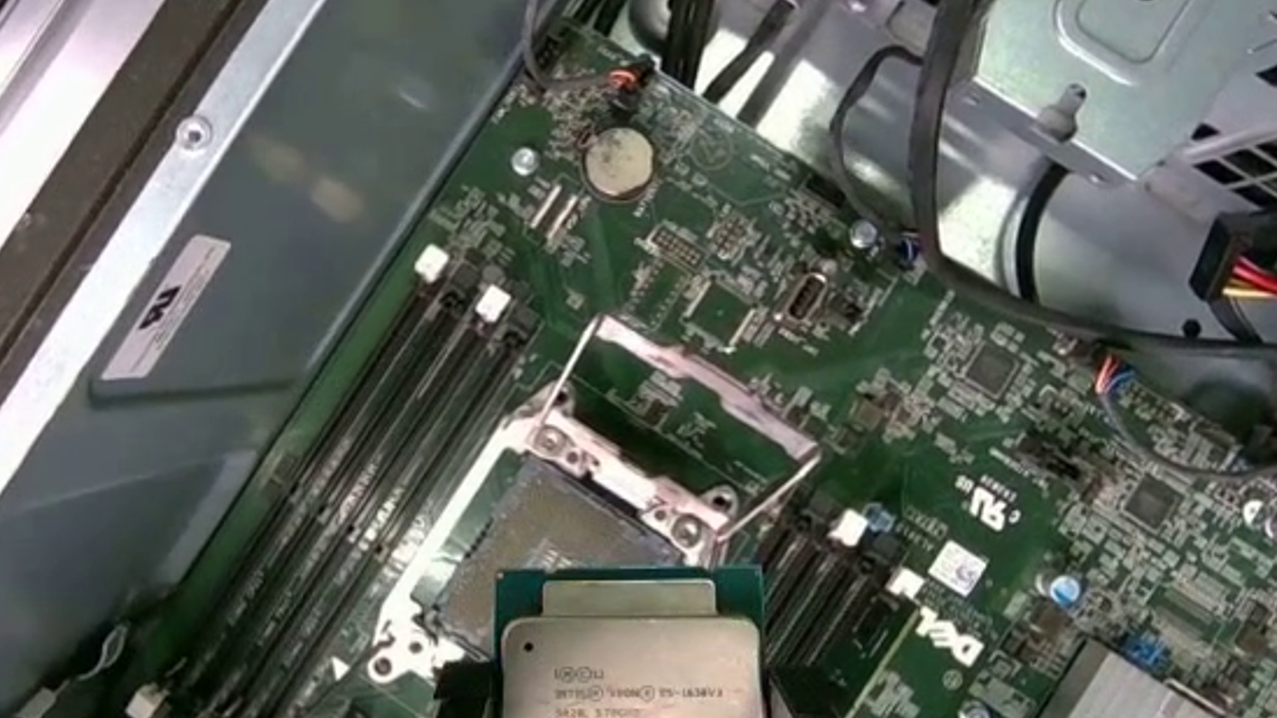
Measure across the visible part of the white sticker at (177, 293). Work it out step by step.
Physical span ≈ 3.1 cm
Edge pixels: (118, 381), (215, 238)
Span in pixels = sqrt((215 - 118)^2 + (381 - 238)^2) = 173 px
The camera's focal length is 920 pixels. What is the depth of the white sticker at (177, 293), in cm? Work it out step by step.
Depth = focal length * physical span / span in pixels = 920 * 3.1 / 173 = 16.5 cm
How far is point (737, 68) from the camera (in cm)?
28.6
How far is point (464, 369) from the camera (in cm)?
26.8
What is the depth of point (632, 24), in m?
0.291
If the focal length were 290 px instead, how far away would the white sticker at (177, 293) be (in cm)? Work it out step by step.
Depth = focal length * physical span / span in pixels = 290 * 3.1 / 173 = 5.2 cm
